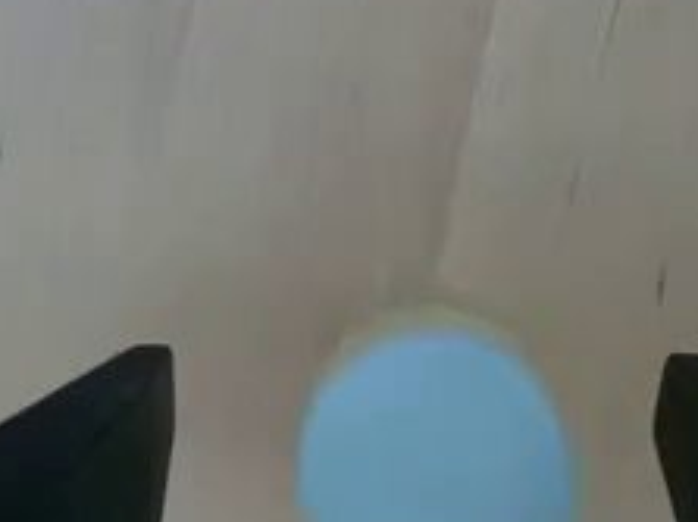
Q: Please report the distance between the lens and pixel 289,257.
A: roughly 160 millimetres
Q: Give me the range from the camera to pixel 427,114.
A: roughly 157 millimetres
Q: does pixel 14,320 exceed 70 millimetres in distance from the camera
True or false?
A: true
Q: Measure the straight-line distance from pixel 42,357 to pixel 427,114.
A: roughly 73 millimetres
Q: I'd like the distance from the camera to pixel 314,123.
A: roughly 158 millimetres
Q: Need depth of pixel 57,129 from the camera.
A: roughly 161 millimetres
